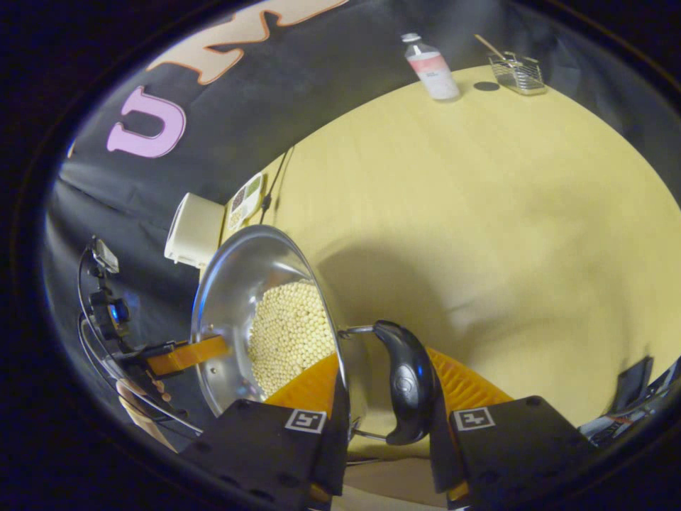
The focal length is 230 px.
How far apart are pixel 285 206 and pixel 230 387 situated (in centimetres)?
40.9

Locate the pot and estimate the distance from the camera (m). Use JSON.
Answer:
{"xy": [235, 284], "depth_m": 0.271}

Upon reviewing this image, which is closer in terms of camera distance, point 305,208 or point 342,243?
point 342,243

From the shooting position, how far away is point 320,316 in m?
0.207

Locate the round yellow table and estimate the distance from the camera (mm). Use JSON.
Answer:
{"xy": [497, 213], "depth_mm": 217}

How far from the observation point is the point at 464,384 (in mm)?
83

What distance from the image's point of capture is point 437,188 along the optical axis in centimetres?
27.7

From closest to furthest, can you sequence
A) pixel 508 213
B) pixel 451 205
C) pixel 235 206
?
1. pixel 508 213
2. pixel 451 205
3. pixel 235 206

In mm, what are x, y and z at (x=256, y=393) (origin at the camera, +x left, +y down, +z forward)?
(120, 196, 228)

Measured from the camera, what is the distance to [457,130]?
11.05 inches

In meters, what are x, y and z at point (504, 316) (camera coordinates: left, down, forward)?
(-0.168, 0.074, 0.183)

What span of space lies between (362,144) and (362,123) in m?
0.096

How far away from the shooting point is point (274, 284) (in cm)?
26.1

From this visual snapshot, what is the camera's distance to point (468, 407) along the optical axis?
2.48 inches

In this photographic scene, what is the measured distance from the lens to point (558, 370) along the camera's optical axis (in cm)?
12.1

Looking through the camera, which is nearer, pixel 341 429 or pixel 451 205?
pixel 341 429

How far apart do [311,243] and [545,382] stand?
415 mm

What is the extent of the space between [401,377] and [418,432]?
3.5 centimetres

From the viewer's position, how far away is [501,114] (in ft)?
0.774
